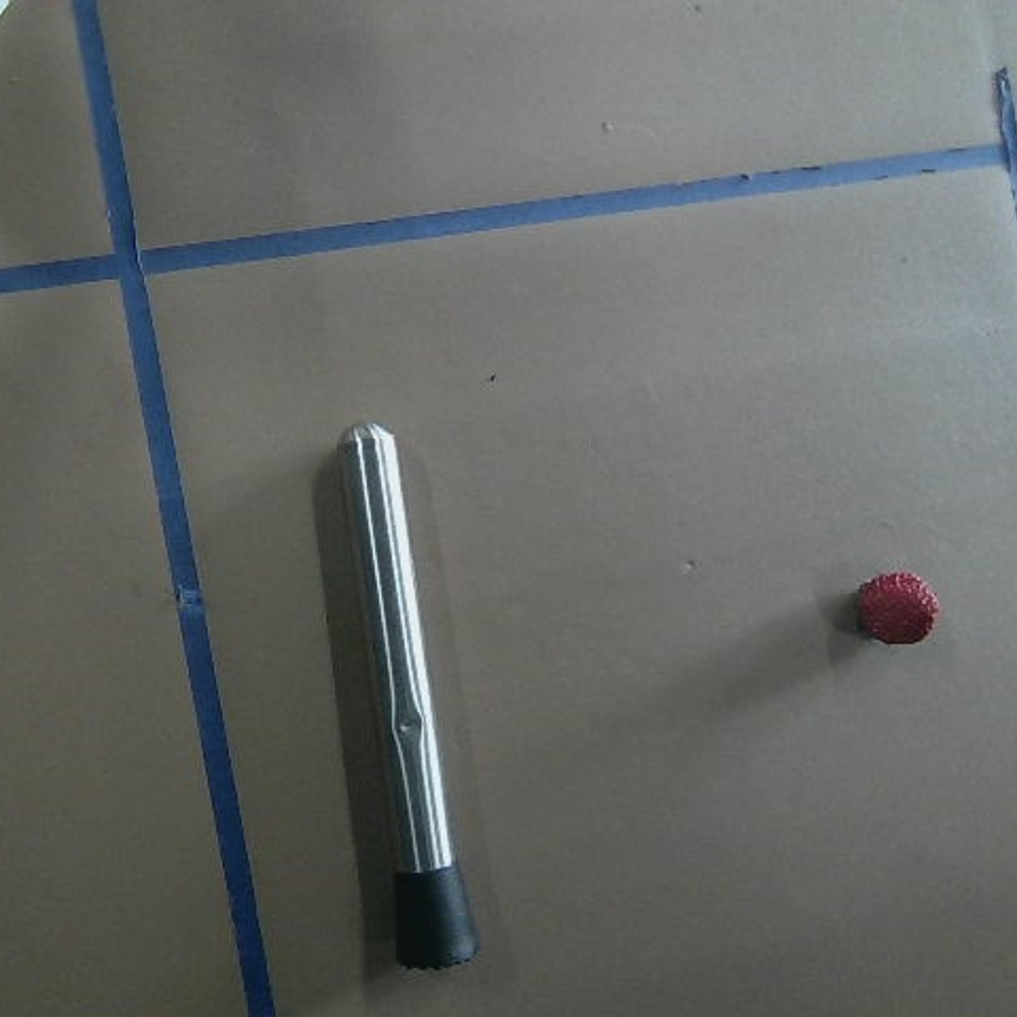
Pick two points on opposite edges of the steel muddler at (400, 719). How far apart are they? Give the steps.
Real span ≈ 20.6 cm
Edge pixels: (353, 429), (440, 966)
Span in pixels = √((440 − 353)² + (966 − 429)²) = 544 px
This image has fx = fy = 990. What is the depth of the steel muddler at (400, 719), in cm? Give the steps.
Depth = focal length × real span / span in pixels = 990 × 20.6 / 544 = 37.5 cm
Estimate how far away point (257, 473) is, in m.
0.392
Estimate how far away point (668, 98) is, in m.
0.430
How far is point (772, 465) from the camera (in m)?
0.427
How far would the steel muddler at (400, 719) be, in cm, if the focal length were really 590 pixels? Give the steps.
Depth = focal length × real span / span in pixels = 590 × 20.6 / 544 = 22.3 cm
